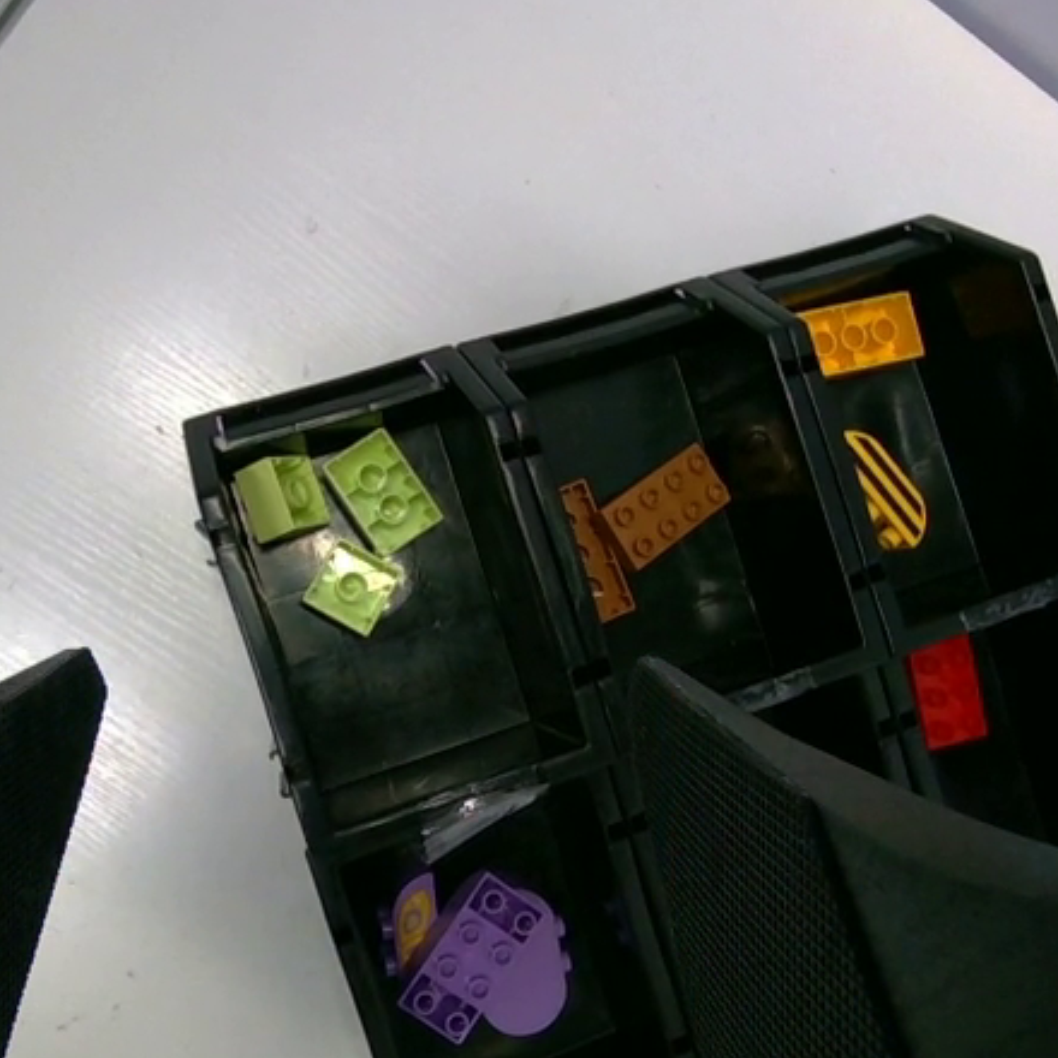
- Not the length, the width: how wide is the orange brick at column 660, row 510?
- 31 millimeters
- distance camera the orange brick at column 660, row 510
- 426 millimeters
